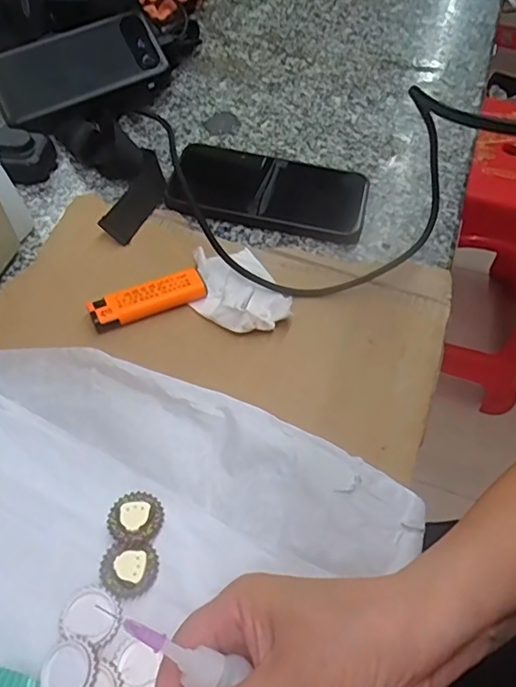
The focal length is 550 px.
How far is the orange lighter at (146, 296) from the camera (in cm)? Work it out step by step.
Endpoints: (91, 318), (203, 281)
Physical size ≈ 8.2 cm
Size in pixels = √((203 - 91)² + (318 - 281)²) = 118 px
Distance = focal length × physical size / size in pixels = 550 × 8.2 / 118 = 38.2 cm
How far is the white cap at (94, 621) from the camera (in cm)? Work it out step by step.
Endpoints: (65, 609), (120, 624)
Physical size ≈ 2.8 cm
Size in pixels = √((120 - 65)² + (624 - 609)²) = 57 px
Distance = focal length × physical size / size in pixels = 550 × 2.8 / 57 = 27.0 cm
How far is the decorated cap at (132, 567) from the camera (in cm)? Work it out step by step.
Endpoints: (99, 570), (158, 570)
Physical size ≈ 3.0 cm
Size in pixels = 158 - 99 = 59 px
Distance = focal length × physical size / size in pixels = 550 × 3.0 / 59 = 28.0 cm
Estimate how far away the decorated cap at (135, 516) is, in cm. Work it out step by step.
Endpoints: (107, 516), (164, 516)
Physical size ≈ 3.0 cm
Size in pixels = 164 - 107 = 57 px
Distance = focal length × physical size / size in pixels = 550 × 3.0 / 57 = 28.9 cm
